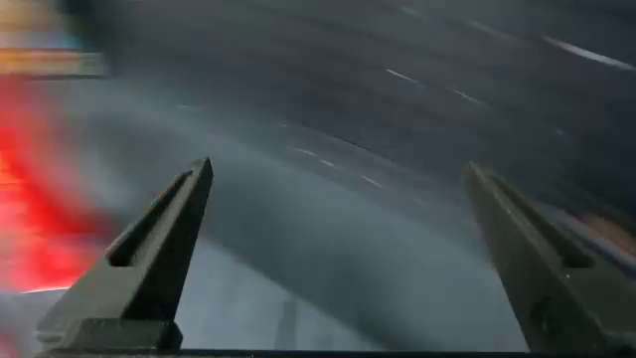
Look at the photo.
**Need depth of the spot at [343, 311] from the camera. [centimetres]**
27.7 centimetres.

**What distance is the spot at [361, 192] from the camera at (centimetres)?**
39.7 centimetres.

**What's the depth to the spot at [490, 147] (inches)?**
11.7 inches.

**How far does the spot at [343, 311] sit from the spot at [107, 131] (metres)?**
0.393 metres.

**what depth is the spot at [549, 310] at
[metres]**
0.078 metres.

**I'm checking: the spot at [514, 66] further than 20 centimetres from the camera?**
Yes.

